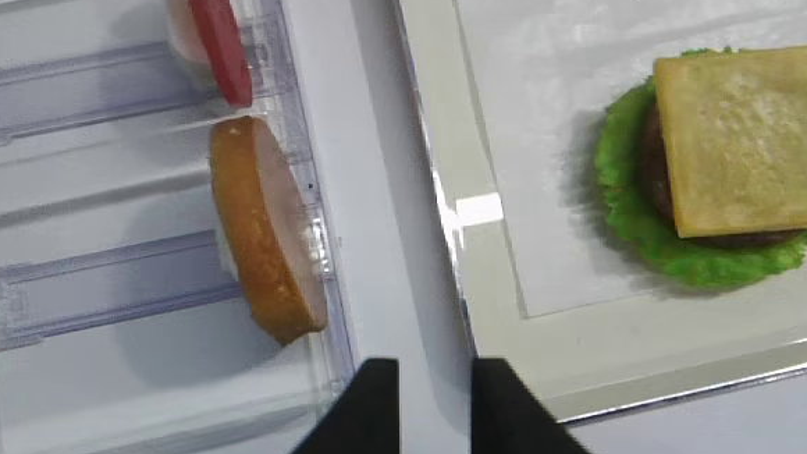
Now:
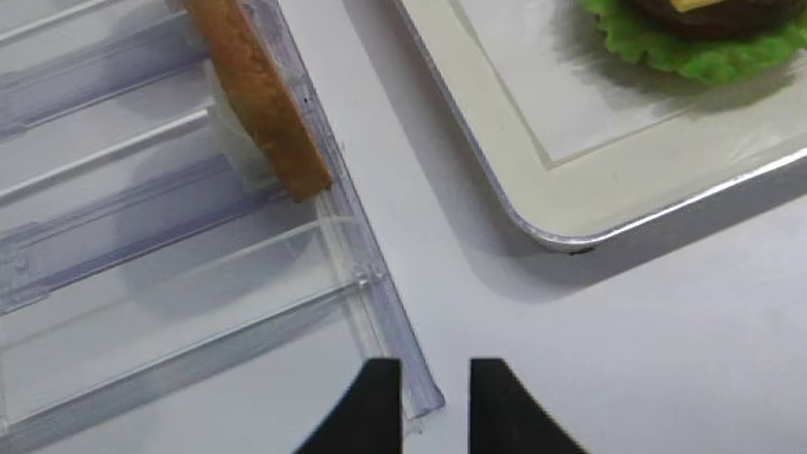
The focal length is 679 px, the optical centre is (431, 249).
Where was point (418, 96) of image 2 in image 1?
[420, 204]
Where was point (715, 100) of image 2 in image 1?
[686, 285]
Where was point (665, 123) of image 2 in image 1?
[636, 297]
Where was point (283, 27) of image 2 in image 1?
[297, 80]
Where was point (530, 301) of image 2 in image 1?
hidden
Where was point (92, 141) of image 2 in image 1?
[86, 173]
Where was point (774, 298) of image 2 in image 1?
out of view
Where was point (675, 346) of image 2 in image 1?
out of view
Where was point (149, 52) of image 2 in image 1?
[150, 73]
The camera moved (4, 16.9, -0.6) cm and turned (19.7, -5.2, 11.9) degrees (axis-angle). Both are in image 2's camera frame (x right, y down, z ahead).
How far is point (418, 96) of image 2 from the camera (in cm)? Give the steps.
In image 1: (420, 204)
Lens distortion: small
Without the rotation = (420, 204) rotated by (-19.7, 5.2, -11.9) degrees = (498, 438)
Shift in y = 438 - 96 = 342 px
Pixels from centre = 438 - 249 = 189 px
Depth = (focal length × move down - pixels from centre × move ahead) / shift = (679 × 16.9 - 189 × (-0.6)) / 342 = (11475.1 - (-113.4)) / 342 = 11588.5 / 342 = 33.9 cm
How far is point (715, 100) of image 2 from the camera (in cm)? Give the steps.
In image 1: (686, 285)
Lens distortion: small
Without the rotation = (686, 285) rotated by (-19.7, 5.2, -11.9) degrees = (808, 469)
Shift in y = 469 - 100 = 369 px
Pixels from centre = 469 - 249 = 220 px
Depth = (focal length × move down - pixels from centre × move ahead) / shift = (679 × 16.9 - 220 × (-0.6)) / 369 = (11475.1 - (-132)) / 369 = 11607.1 / 369 = 31.5 cm
